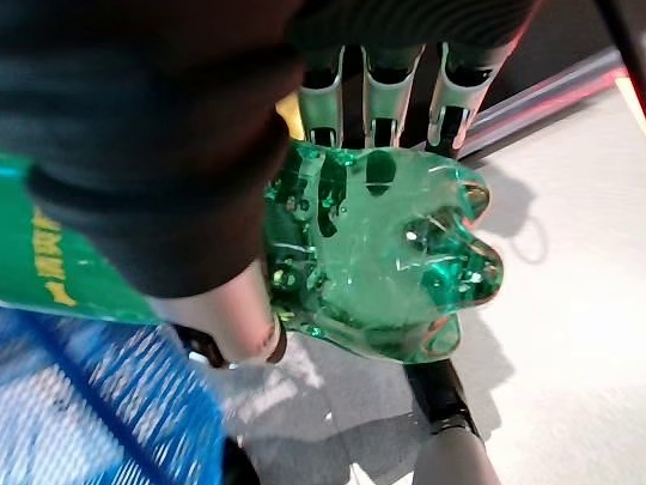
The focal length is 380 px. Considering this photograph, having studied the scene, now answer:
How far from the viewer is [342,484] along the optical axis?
0.59 meters

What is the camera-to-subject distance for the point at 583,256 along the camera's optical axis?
60.2 centimetres

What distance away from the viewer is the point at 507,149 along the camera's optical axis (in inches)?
25.28

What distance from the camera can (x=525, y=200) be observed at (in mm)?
625

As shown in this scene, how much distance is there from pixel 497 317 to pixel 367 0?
2.035 feet

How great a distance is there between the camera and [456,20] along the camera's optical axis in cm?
7.7

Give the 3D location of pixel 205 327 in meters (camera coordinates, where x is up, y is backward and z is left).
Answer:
(-0.019, -0.085, 0.027)

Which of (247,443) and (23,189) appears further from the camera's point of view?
(247,443)

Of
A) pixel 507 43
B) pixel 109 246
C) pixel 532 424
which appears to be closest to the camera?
pixel 109 246

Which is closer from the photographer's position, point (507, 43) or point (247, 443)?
point (507, 43)

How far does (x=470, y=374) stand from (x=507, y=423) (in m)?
0.09

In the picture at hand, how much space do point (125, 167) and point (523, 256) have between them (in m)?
0.66

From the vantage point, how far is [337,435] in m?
0.60

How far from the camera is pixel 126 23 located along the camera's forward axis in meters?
0.04

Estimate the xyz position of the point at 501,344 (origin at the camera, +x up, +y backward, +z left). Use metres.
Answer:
(-0.161, -0.593, -0.282)

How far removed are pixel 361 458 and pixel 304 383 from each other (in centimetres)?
14.5

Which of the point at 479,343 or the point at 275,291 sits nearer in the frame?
the point at 275,291

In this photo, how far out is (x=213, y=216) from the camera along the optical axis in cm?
6.2

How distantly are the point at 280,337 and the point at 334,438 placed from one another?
0.57m

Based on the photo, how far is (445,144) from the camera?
0.17m

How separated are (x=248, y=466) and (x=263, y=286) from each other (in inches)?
25.00

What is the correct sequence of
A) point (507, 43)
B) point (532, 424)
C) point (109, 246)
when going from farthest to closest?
point (532, 424), point (507, 43), point (109, 246)

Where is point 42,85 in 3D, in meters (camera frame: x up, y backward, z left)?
(0.019, -0.046, 0.033)
